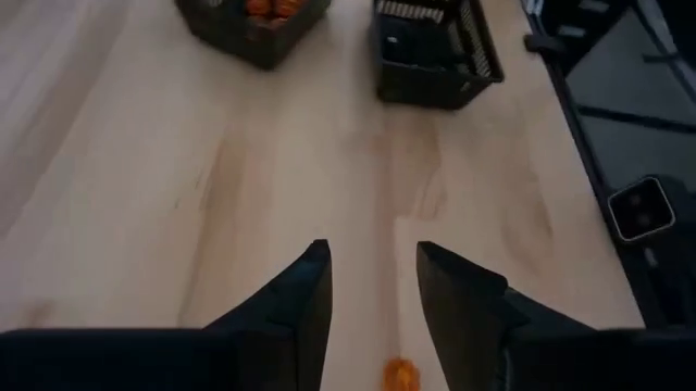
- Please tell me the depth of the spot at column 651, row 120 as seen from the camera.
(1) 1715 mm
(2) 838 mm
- 1
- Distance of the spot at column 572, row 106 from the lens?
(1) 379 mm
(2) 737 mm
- 1
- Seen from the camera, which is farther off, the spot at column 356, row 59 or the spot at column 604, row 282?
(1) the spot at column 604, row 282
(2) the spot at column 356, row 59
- 2
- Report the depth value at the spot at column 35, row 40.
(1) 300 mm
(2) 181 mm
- 1
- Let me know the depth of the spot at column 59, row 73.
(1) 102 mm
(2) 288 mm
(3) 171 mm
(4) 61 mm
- 2
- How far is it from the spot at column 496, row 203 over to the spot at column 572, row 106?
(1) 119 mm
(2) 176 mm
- 2
